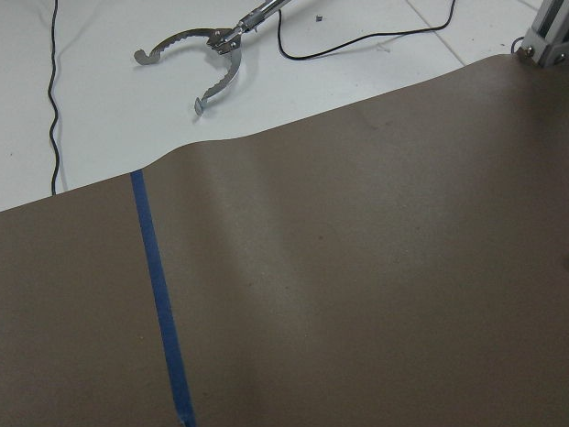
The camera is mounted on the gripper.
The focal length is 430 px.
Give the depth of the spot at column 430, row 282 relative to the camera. 0.292 m
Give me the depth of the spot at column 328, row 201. 0.332 m
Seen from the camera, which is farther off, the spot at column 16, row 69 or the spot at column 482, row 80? the spot at column 16, row 69
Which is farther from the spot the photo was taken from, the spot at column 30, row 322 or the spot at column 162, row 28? the spot at column 162, row 28
